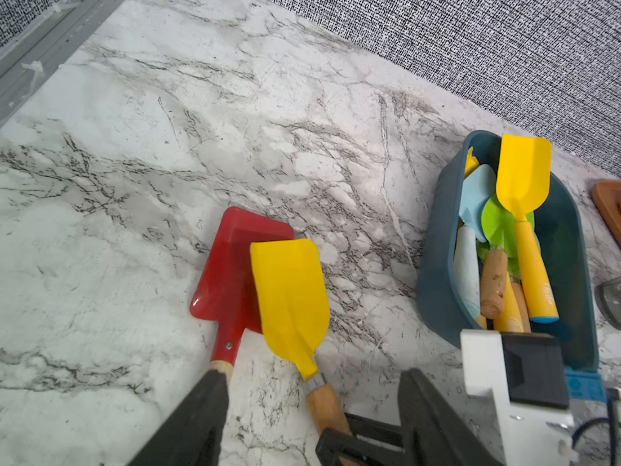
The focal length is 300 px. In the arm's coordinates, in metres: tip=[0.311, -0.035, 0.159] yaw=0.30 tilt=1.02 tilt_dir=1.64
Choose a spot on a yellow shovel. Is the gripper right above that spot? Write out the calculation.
Yellow shovel: pixel (285, 262)
Where the gripper would land: (236, 388)
Error right in the picture ≈ 0.021 m
Error up in the picture ≈ 0.076 m
Picture right, in the arm's axes = (cos(yaw), sin(yaw)) = (cos(0.30), sin(0.30)) = (0.955, 0.296)
Picture up, in the arm's axes = (-sin(yaw), cos(yaw)) = (-0.296, 0.955)
Move = error right * picture right + error up * picture up = 0.021 * (0.955, 0.296) + 0.076 * (-0.296, 0.955) = (-0.002, 0.079) m
Target = tip + move = (0.311, -0.035) + (-0.002, 0.079) = (0.309, 0.044) m
Length of the move = sqrt((-0.002)^2 + 0.079^2) = 0.079 m
Lined up (within 0.02 m)? 0.079 >= 0.02, so no
